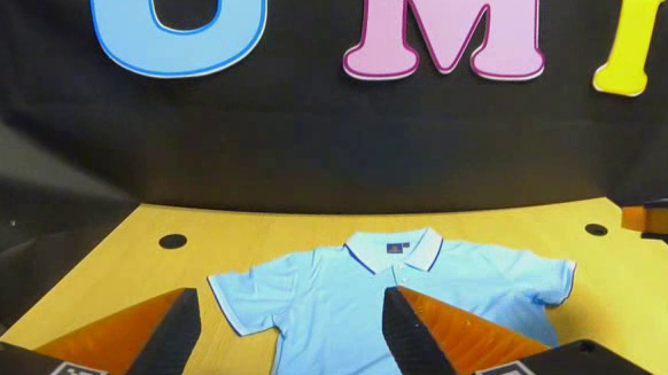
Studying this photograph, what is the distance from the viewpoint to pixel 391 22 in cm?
48.0

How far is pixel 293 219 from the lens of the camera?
2.405 ft

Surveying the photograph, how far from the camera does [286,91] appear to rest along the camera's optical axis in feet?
1.78

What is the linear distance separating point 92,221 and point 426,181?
0.69 meters

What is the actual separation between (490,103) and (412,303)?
1.723 feet

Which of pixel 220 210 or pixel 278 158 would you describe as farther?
pixel 220 210

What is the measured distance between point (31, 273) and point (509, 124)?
1.01 meters

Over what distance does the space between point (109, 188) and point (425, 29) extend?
2.268 ft

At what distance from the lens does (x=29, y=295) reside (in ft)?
1.88

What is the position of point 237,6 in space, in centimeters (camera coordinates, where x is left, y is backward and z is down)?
(13.5, -45.3, -28.7)

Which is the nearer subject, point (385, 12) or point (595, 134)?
point (385, 12)

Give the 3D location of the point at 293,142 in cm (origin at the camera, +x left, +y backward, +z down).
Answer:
(6.7, -61.0, -8.3)

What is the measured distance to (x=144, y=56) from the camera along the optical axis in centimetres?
48.0

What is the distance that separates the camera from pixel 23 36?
43.6 cm

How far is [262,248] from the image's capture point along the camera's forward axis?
644mm

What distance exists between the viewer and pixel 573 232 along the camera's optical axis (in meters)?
0.65

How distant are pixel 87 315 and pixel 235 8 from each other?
0.55 meters

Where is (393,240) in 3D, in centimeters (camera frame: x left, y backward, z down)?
(-10.8, -67.1, 11.1)

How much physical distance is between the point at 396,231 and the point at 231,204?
1.066 feet

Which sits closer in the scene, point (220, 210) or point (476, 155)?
point (476, 155)

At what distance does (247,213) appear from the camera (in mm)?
742
